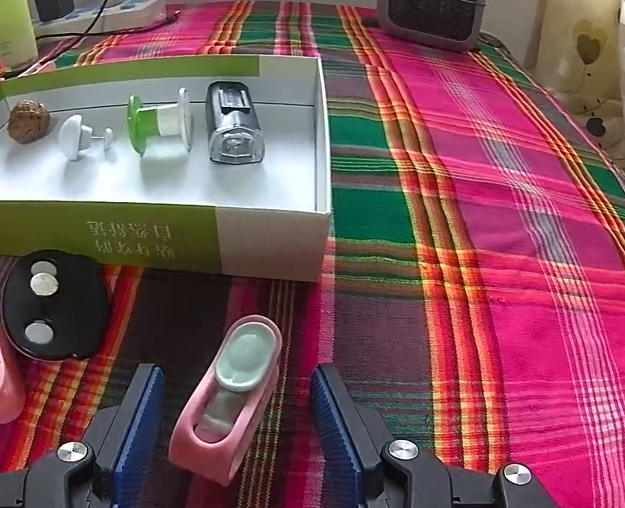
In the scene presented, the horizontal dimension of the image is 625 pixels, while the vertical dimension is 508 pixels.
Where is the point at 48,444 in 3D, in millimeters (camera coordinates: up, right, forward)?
(-64, -85, 99)

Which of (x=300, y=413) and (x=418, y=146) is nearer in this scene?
(x=300, y=413)

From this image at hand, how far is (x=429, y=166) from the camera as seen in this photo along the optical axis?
21.6 cm

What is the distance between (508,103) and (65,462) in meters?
0.379

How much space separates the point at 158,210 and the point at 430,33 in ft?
1.253

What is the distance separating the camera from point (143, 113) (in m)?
0.187

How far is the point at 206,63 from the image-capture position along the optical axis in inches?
8.84

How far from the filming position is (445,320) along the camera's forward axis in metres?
0.150

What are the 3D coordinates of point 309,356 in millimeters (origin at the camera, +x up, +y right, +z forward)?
(-35, -1, 135)

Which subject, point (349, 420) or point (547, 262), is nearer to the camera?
point (349, 420)

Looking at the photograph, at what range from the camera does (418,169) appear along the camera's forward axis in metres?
0.212

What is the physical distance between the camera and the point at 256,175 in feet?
0.641

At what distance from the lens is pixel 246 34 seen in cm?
36.3

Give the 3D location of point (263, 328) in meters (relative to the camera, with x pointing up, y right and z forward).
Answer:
(-0.022, -0.014, 0.115)

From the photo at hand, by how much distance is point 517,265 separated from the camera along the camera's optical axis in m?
0.174

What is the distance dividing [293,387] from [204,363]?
31 mm

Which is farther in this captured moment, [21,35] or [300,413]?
[21,35]

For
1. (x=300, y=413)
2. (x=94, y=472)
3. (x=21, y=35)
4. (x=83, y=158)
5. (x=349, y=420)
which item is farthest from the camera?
(x=21, y=35)

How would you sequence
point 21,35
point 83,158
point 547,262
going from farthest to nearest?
point 21,35 → point 83,158 → point 547,262

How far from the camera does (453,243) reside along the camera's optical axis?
0.587 ft

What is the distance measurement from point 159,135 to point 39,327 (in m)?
0.125

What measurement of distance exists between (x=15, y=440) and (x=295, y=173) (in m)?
0.172

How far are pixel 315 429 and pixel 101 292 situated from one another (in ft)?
0.301
